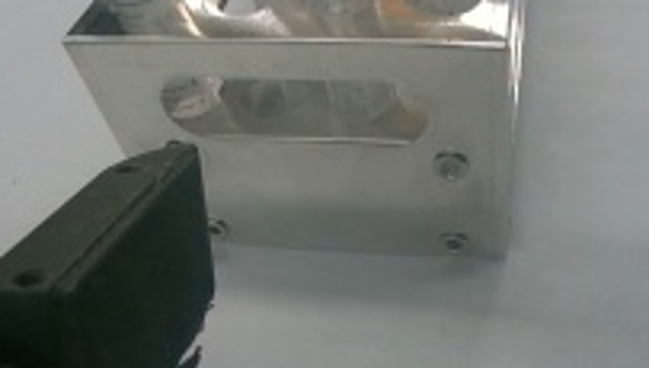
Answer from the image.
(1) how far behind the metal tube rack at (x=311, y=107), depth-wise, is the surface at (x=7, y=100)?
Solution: Looks like 0.119 m.
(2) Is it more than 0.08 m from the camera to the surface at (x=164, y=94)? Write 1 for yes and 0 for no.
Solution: 1
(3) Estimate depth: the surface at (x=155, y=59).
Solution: Approximately 0.166 m.
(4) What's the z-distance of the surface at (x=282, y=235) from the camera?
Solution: 0.205 m.
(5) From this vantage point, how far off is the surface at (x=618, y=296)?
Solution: It's 0.175 m away.
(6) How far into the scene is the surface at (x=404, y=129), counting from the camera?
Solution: I'd estimate 0.166 m.
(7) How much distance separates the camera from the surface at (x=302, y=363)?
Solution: Roughly 0.181 m.
